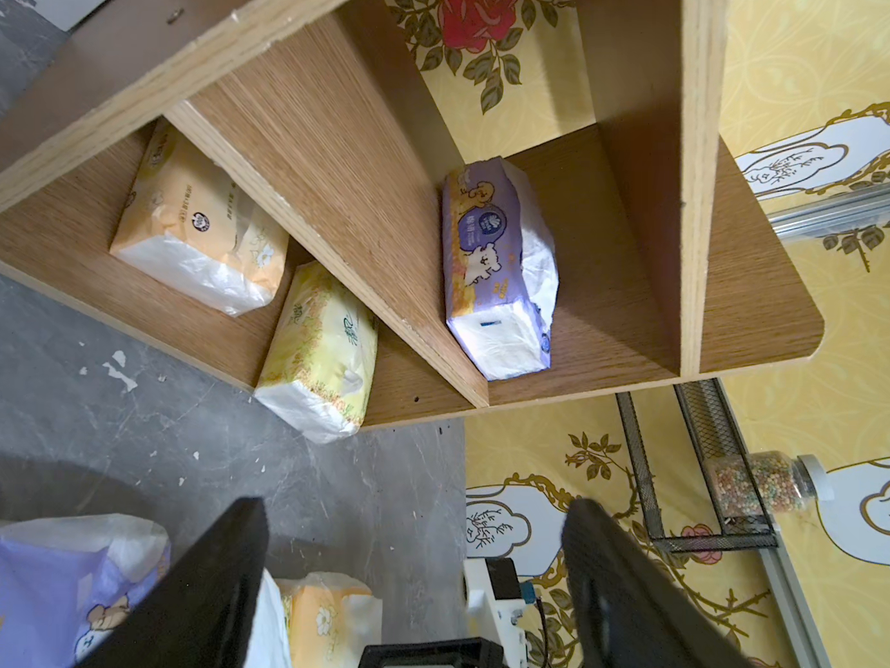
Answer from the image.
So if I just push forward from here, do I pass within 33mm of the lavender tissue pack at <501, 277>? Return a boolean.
false

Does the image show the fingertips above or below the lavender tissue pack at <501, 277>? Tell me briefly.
In the image, the fingertips are below the lavender tissue pack at <501, 277>.

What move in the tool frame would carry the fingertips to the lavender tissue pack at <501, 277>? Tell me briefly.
It's 62mm right, 41mm down and 193mm forward.

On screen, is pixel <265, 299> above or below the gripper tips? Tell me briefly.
Pixel <265, 299> appears above the gripper tips in the photo.

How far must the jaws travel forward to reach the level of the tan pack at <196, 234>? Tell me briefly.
Approximately 177mm.

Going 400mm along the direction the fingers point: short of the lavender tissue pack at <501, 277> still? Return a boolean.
false

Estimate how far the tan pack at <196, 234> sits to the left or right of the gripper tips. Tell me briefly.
Around 125mm left.

